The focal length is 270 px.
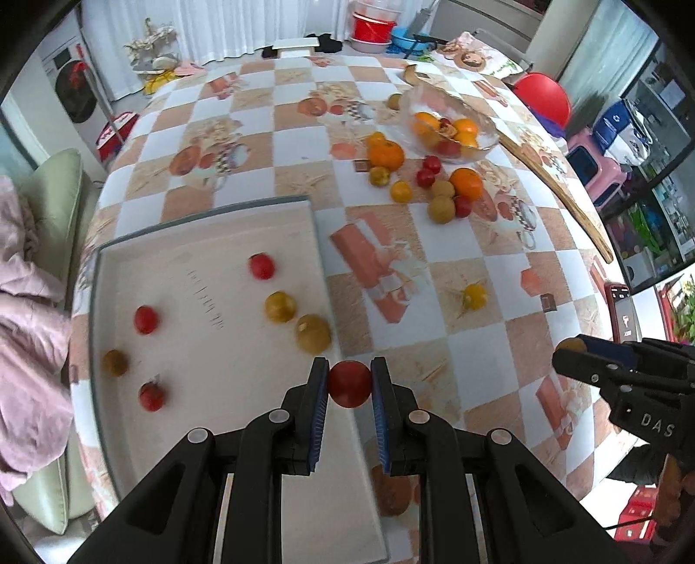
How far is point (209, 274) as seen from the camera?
0.203 metres

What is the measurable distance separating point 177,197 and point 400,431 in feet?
0.958

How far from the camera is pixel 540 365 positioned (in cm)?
21.3

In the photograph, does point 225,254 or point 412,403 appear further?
point 225,254

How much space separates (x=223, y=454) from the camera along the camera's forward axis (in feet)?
0.206

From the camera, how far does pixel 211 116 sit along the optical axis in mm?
274

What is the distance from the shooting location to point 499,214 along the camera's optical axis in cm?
26.4

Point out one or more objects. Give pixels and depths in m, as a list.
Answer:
- red tomato (350, 384): 0.110 m
- white tray (209, 243): 0.211 m

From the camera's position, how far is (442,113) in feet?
0.974

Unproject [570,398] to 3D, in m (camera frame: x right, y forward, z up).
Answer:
(0.242, 0.204, -0.112)

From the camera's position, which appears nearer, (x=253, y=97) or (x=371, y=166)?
(x=371, y=166)

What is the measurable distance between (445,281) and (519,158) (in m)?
0.270

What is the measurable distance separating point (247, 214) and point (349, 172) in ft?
0.380

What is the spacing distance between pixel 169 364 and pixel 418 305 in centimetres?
21.3

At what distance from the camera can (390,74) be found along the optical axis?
1.136 ft

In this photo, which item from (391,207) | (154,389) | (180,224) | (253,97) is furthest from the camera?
(253,97)

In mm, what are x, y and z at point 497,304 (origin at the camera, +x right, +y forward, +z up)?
(139, 227, -7)

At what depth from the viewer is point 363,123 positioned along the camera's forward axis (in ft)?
0.942
